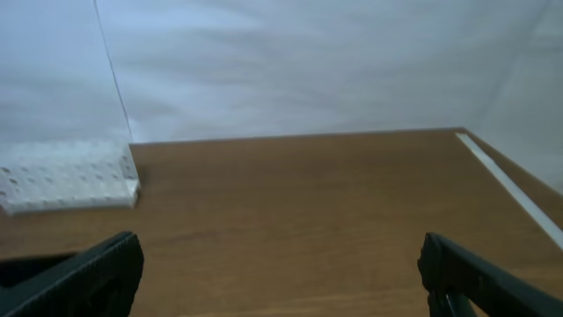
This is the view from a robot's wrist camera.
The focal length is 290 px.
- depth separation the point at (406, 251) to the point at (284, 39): 5.4 in
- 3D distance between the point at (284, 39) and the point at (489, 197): 18.2 in
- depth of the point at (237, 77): 22.0 in
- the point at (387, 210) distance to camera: 18.2 in
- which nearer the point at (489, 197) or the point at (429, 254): the point at (429, 254)
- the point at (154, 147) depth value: 23.4 in
